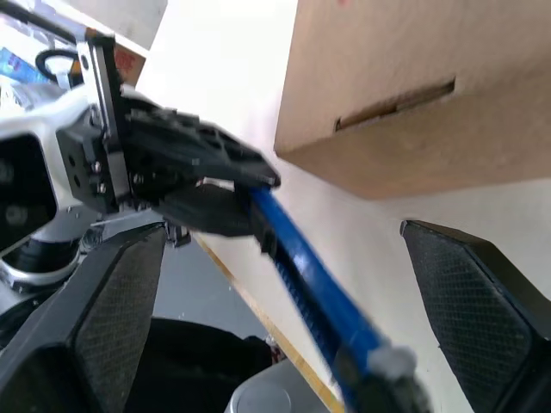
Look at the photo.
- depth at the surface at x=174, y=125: 0.145 m.
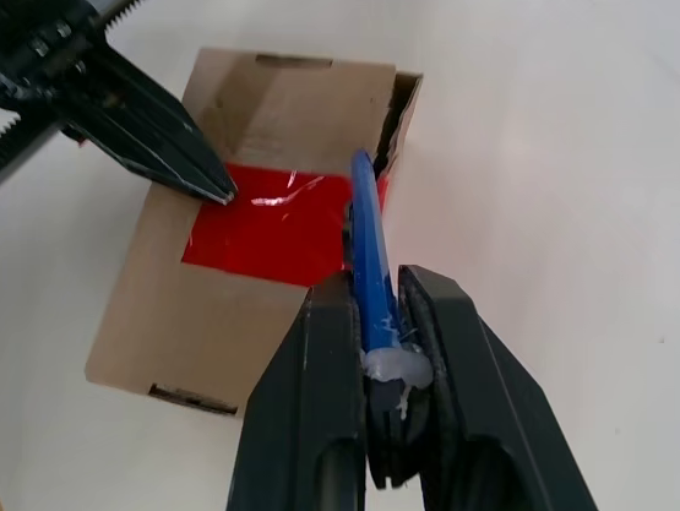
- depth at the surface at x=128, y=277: 0.161 m.
